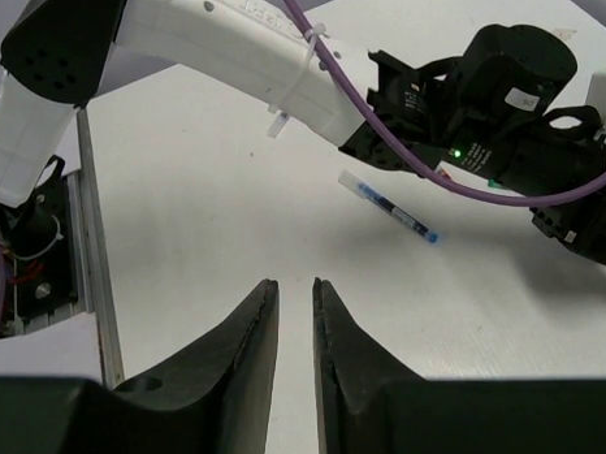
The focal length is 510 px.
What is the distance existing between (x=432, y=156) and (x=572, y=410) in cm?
39.1

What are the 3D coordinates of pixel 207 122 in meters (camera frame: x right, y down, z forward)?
(-0.133, -0.145, 0.716)

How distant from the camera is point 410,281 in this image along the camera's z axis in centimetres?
51.3

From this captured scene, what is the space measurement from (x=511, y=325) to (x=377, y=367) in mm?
426

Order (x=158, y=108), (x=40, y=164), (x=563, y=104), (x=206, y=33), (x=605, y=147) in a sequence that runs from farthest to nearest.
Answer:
(x=158, y=108) > (x=563, y=104) > (x=40, y=164) > (x=605, y=147) > (x=206, y=33)

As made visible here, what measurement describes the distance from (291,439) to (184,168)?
1.237 feet

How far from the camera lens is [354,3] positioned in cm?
80.0

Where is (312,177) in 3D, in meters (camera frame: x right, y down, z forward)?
(0.012, -0.059, 0.618)

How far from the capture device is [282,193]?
24.18 inches

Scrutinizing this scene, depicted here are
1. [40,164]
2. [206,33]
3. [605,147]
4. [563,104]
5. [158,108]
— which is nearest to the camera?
[206,33]

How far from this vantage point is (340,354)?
0.299 feet

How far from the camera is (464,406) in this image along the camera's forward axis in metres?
0.033

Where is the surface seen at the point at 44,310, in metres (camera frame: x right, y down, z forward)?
(-0.294, 0.095, 0.584)

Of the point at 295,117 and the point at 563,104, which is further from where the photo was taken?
the point at 563,104

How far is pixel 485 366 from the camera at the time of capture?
450mm

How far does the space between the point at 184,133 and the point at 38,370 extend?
1.146 ft

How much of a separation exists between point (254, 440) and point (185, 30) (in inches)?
11.91

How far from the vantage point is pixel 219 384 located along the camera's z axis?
0.076 m

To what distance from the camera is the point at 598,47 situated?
2.089 ft

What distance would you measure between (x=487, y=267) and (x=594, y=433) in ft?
1.642

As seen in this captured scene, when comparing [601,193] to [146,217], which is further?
[146,217]

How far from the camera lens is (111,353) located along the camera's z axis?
0.542 metres

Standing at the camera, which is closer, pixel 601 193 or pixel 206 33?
pixel 206 33
